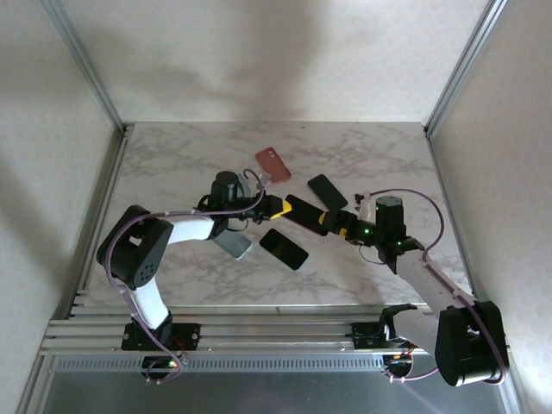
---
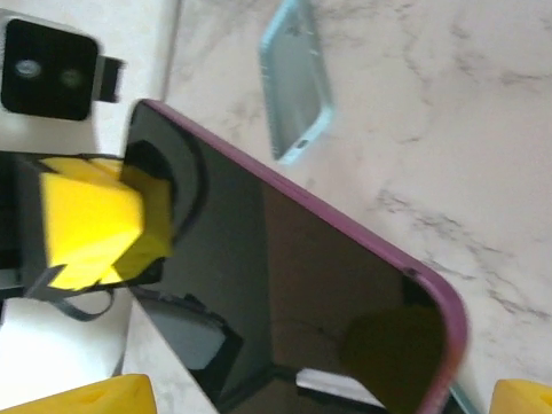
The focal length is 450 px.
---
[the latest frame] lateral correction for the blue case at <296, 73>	1.0 inches left
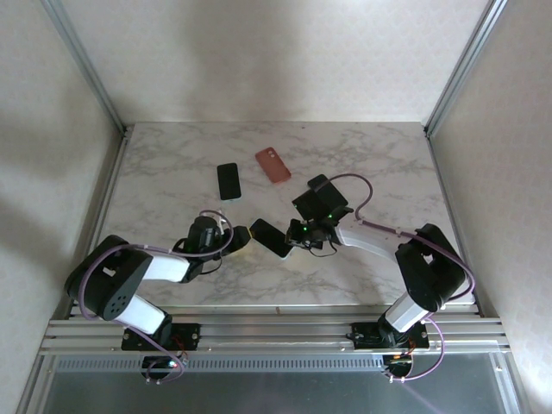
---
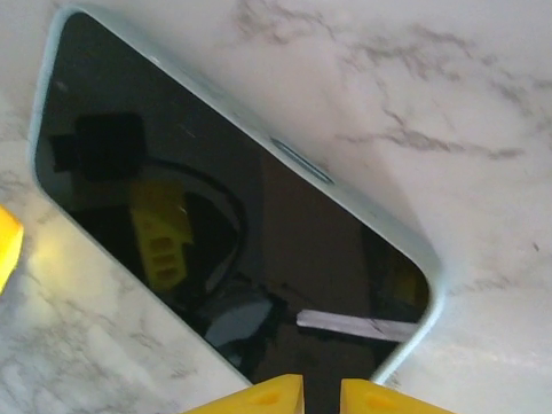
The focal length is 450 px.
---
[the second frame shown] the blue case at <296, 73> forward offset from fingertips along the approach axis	13.3 inches
